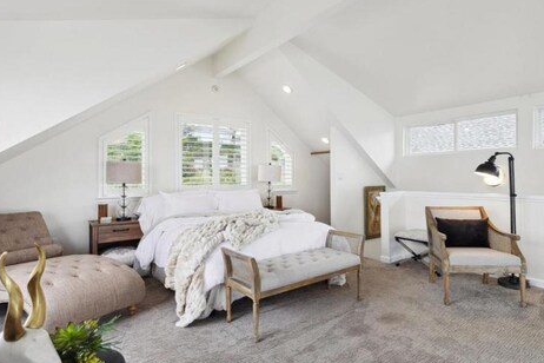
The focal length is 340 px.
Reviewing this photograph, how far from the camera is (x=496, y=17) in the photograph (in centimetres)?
308

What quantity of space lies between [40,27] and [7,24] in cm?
21

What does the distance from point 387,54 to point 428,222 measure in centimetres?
214

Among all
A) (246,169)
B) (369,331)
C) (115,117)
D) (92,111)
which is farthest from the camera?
(246,169)

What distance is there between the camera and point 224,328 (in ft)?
9.29

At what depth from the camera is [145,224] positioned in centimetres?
442

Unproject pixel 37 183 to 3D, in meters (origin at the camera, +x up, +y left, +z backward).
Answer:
(-0.02, 2.75, -4.35)

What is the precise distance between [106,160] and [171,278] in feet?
7.23

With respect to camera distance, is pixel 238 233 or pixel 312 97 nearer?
pixel 238 233

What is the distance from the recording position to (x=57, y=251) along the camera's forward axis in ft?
12.2

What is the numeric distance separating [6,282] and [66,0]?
2446mm

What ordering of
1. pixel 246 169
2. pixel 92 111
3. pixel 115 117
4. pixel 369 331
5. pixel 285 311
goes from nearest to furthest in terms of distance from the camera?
pixel 369 331 < pixel 285 311 < pixel 92 111 < pixel 115 117 < pixel 246 169

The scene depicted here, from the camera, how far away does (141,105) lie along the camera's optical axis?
5.04 m

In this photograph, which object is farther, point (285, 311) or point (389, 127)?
point (389, 127)

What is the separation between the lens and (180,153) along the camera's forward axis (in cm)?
537

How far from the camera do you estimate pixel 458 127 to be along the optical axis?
4893 mm

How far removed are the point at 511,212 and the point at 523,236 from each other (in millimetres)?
343

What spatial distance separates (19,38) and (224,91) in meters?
3.03

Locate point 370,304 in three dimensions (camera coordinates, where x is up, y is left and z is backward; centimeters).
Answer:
(-118, -95, -315)

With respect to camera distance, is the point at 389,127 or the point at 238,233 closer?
the point at 238,233

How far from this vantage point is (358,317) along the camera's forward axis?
9.43ft

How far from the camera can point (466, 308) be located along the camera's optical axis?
9.67 ft

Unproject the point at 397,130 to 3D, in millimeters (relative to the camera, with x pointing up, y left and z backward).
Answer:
(885, -2181, -5649)
